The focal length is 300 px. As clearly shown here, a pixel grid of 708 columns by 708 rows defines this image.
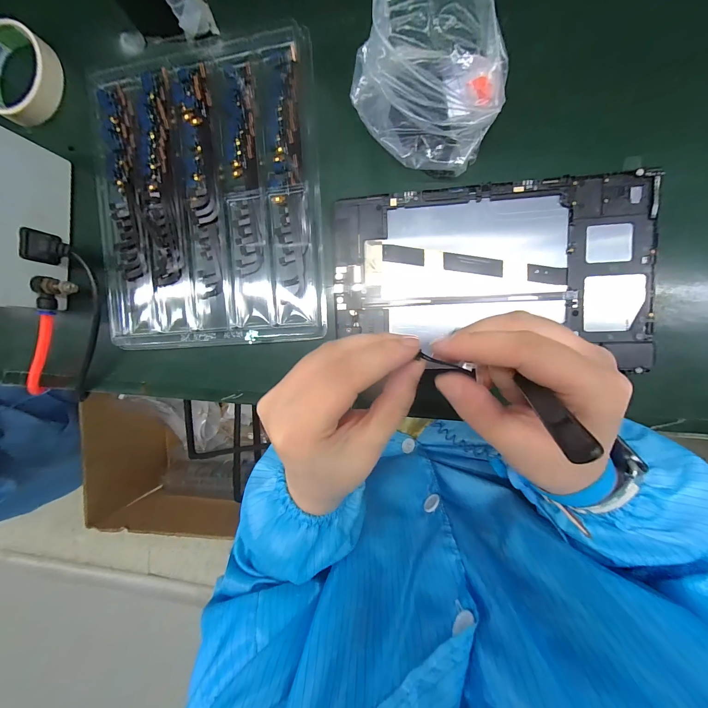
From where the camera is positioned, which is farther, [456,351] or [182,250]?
[182,250]

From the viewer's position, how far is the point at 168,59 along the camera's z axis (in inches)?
11.19

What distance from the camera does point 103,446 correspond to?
57.3 centimetres

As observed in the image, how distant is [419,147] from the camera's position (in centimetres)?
23.8

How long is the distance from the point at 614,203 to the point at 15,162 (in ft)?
1.660

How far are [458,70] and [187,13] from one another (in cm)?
24.1

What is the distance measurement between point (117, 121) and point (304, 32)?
0.200m

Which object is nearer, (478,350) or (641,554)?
(478,350)

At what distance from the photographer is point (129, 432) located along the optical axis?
0.617 metres

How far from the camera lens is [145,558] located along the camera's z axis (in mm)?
1153

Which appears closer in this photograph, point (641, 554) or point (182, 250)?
point (641, 554)

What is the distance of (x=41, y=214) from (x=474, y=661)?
0.502 meters

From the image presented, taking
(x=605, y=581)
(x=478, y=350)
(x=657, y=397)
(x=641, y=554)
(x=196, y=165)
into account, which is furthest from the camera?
(x=196, y=165)

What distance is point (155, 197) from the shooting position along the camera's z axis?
292 millimetres

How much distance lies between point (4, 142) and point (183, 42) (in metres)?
0.183

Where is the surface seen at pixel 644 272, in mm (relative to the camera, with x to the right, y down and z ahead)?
(217, -61, 224)

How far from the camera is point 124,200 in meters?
0.305

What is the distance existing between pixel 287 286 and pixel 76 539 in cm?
155.2

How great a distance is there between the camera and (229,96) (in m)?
0.280

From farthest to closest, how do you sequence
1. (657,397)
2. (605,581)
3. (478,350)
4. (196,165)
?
(196,165) → (657,397) → (605,581) → (478,350)

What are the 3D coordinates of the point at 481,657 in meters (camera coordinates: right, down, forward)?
(0.074, 0.175, 0.173)

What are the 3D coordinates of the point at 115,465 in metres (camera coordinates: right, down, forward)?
(-0.479, 0.223, 0.600)

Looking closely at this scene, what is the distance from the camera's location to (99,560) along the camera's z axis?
115.4cm
